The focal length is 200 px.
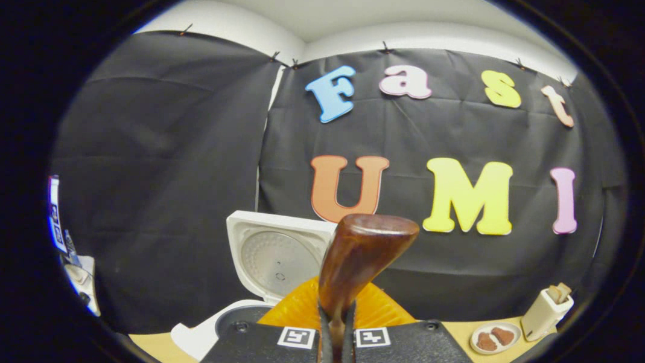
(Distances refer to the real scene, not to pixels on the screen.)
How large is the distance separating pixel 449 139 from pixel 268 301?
0.85m

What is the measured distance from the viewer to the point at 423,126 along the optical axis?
685 millimetres

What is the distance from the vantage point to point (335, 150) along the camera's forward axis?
0.80 meters

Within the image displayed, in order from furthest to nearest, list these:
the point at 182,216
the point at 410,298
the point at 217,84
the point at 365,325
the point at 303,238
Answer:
the point at 217,84
the point at 182,216
the point at 410,298
the point at 303,238
the point at 365,325

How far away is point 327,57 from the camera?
2.961 ft

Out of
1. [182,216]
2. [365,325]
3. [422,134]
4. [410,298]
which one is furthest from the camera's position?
[182,216]

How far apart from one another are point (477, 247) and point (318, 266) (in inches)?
23.16

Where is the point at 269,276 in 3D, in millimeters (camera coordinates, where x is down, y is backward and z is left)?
(229, -363, 120)

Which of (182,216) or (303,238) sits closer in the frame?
(303,238)

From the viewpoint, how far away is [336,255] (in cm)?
7.9

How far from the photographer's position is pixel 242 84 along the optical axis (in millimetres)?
997

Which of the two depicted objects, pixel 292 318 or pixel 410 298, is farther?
pixel 410 298

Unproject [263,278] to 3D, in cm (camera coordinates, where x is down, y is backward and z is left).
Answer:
(23.9, -36.7, 13.6)

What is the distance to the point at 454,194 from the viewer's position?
0.58m

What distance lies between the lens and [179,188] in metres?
0.80

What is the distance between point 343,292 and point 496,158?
0.80 m

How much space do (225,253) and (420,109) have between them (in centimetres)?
118.9

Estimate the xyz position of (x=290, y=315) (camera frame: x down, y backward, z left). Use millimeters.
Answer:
(80, -79, 19)

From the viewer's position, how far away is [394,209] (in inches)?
26.53

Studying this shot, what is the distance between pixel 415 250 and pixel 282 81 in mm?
1125

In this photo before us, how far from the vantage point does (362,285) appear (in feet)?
0.27

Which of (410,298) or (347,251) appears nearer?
(347,251)

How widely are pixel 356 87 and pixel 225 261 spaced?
1.17 m
